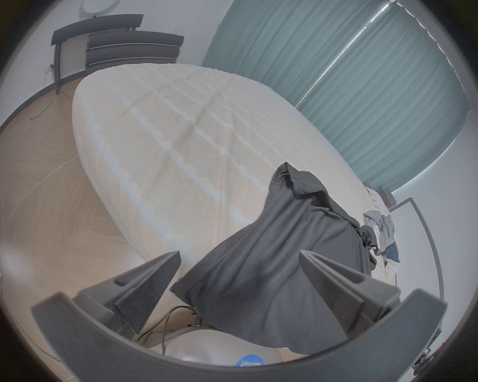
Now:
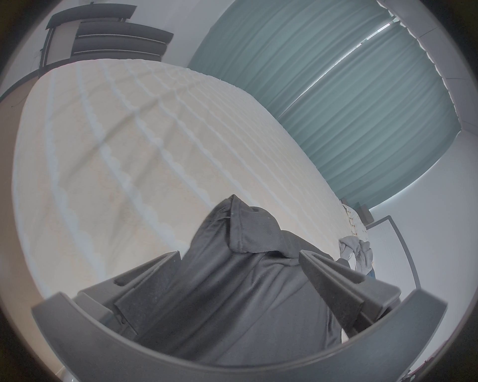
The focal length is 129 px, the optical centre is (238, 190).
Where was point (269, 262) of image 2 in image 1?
[315, 208]
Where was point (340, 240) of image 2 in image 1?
[364, 214]
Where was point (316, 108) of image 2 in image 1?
[332, 94]
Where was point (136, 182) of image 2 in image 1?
[228, 150]
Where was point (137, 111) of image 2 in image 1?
[205, 105]
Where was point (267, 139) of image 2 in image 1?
[293, 126]
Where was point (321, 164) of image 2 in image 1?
[342, 148]
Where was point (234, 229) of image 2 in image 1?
[293, 180]
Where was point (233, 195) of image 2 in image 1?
[285, 162]
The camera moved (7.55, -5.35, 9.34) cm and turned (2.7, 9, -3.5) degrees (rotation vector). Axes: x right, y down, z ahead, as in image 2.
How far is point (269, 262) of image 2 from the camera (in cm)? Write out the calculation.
Same point in image 1: (315, 208)
Lens distortion: too large to triangulate
Depth ≈ 18.5 cm
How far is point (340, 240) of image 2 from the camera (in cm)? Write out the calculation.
Same point in image 1: (364, 214)
Lens distortion: too large to triangulate
Depth ≈ 49.1 cm
